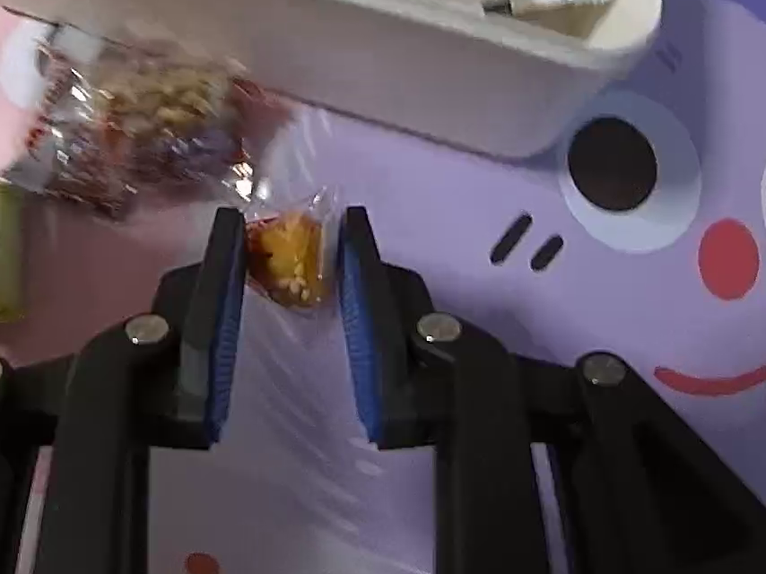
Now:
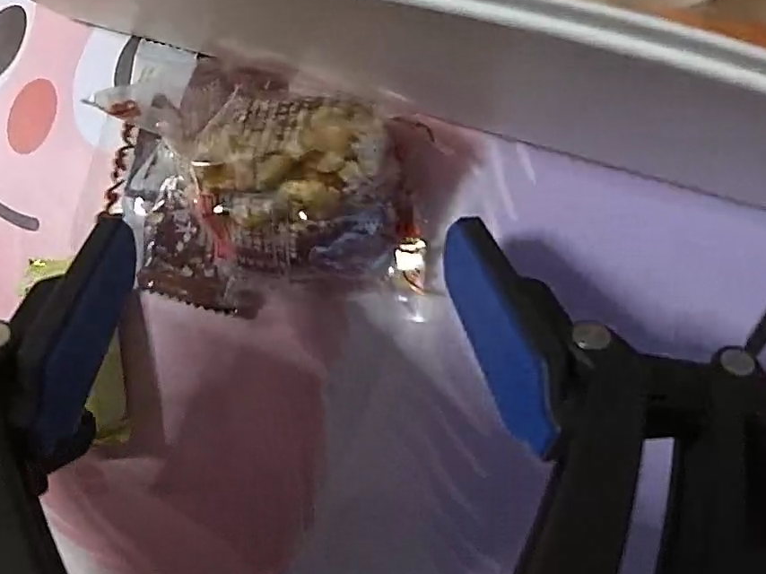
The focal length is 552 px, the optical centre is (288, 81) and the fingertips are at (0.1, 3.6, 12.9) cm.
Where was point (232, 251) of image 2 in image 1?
[120, 159]
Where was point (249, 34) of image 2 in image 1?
[144, 15]
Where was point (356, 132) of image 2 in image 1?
[209, 80]
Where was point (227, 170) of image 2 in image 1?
[123, 99]
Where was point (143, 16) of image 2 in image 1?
[66, 0]
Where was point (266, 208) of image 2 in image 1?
[148, 126]
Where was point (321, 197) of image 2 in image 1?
[183, 120]
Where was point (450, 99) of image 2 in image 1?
[271, 64]
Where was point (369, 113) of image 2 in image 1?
[220, 69]
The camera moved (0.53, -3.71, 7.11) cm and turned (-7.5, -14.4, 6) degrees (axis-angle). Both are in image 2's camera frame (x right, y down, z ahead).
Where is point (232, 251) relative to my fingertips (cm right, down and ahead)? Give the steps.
Match in image 1: (120, 159)
Lens distortion: small
Corrected for the turn = (120, 159) rotated by (7.5, 14.4, -6) degrees = (269, 93)
Disparity in y = 93 - 251 = -158 px
Pixels from centre = 93 - 81 = 12 px
Depth = (focal length × move down - pixels from centre × move ahead) / disparity = (552 × (-3.71) - 12 × 7.11) / (-158) = (-2047.92 - 85.32) / (-158) = -2133.24 / (-158) = 13.5 cm
Right of the camera = (x - centre x) × depth / focal length = (232 - 288) × 13.5 / 552 = -1.4 cm
Down from the camera = (y - centre y) × depth / focal length = (251 - 81) × 13.5 / 552 = 4.2 cm
Offset = (right, down, depth) - fingertips = (-1.4, 4.2, 13.5) - (0.1, 3.6, 12.9) = (-1.5, 0.6, 0.6) cm
Between the fingers? yes
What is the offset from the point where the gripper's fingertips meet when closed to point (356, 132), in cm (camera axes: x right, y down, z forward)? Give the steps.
Match in image 1: (209, 80)
Lens distortion: small
Corrected for the turn = (209, 80) rotated by (7.5, 14.4, -6) degrees = (345, 8)
Disparity in y = 8 - 132 = -124 px
Pixels from centre = 8 - 81 = -73 px
Depth = (focal length × move down - pixels from centre × move ahead) / disparity = (552 × (-3.71) - (-73) × 7.11) / (-124) = (-2047.92 - (-519.03)) / (-124) = -1528.89 / (-124) = 12.3 cm
Right of the camera = (x - centre x) × depth / focal length = (356 - 288) × 12.3 / 552 = 1.5 cm
Down from the camera = (y - centre y) × depth / focal length = (132 - 81) × 12.3 / 552 = 1.1 cm
Offset = (right, down, depth) - fingertips = (1.5, 1.1, 12.3) - (0.1, 3.6, 12.9) = (1.4, -2.5, -0.6) cm
Between the fingers? no
